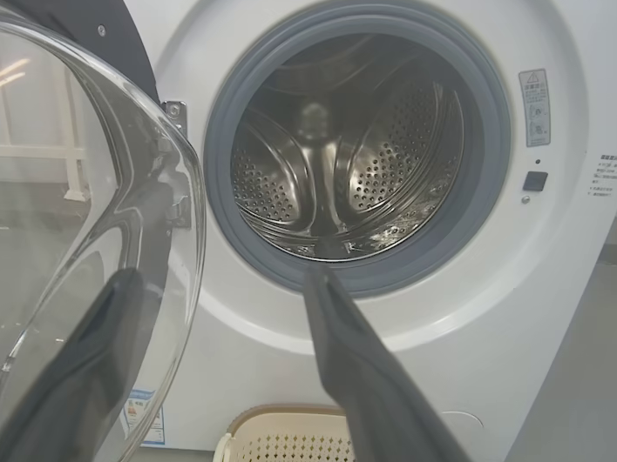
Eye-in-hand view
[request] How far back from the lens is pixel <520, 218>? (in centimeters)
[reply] 52.6 cm or so.
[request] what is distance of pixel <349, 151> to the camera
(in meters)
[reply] It's roughly 0.504 m from the lens.
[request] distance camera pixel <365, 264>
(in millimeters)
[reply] I'd say 562 mm.
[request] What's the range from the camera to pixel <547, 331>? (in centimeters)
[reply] Looks like 58.4 cm.
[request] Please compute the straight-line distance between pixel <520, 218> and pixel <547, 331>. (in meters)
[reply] Just about 0.156 m.
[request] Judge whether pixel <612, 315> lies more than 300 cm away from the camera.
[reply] no
